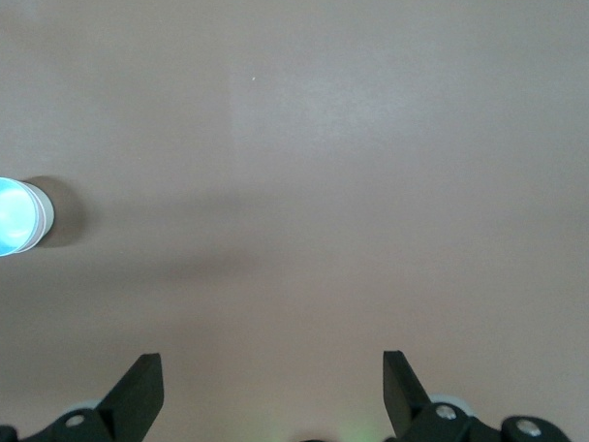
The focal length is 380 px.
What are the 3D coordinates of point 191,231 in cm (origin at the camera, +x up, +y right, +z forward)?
(-1.7, -17.8, 64.7)

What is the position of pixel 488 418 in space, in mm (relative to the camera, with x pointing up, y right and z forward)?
(-399, 393, 747)

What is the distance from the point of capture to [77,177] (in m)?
0.622

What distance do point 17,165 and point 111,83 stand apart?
0.684 feet

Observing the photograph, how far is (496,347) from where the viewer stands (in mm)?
713

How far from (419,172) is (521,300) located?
0.321 meters

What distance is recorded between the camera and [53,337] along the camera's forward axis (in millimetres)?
682

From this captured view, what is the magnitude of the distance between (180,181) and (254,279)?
211 mm

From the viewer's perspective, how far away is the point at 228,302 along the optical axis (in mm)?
677

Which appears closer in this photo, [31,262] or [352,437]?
[31,262]

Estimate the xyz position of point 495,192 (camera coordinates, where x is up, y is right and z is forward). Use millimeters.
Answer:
(50, 351, 647)

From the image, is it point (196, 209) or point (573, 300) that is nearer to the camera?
point (196, 209)

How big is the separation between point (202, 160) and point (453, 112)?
0.423 m

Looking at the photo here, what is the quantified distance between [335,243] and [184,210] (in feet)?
0.872

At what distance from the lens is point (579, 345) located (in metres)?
0.718

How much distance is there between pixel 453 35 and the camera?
59.1 centimetres

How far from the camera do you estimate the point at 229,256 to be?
0.658 metres

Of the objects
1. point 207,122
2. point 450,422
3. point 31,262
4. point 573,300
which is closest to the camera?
point 450,422

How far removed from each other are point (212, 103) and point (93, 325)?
0.451 meters

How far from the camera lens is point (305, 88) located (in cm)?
60.2

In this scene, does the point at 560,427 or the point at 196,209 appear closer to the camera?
the point at 196,209

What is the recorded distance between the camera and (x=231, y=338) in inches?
27.24

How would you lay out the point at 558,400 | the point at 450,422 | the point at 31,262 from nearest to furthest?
1. the point at 450,422
2. the point at 31,262
3. the point at 558,400
